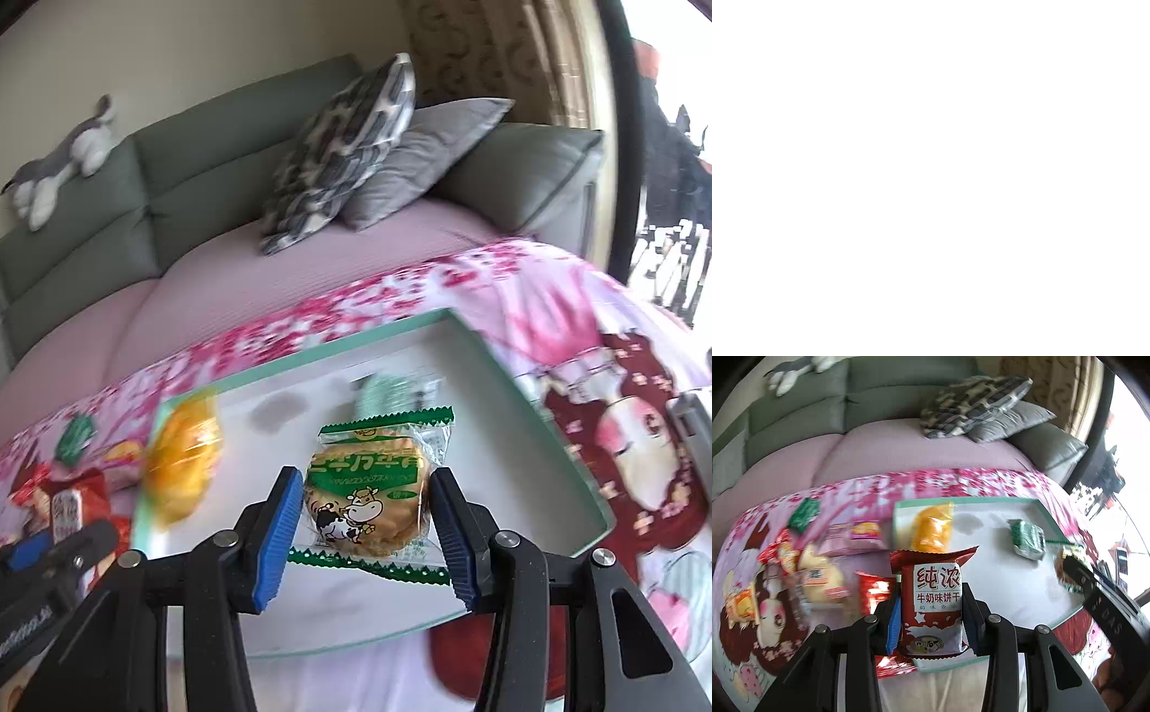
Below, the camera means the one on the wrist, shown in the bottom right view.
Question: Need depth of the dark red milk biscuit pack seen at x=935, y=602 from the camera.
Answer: 0.10 meters

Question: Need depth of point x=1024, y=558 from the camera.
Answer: 0.24 meters

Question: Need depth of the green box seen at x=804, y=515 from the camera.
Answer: 0.23 meters

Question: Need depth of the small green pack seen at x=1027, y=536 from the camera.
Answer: 0.23 meters

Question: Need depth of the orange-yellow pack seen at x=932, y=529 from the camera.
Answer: 0.19 meters

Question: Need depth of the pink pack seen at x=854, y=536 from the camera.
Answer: 0.20 meters

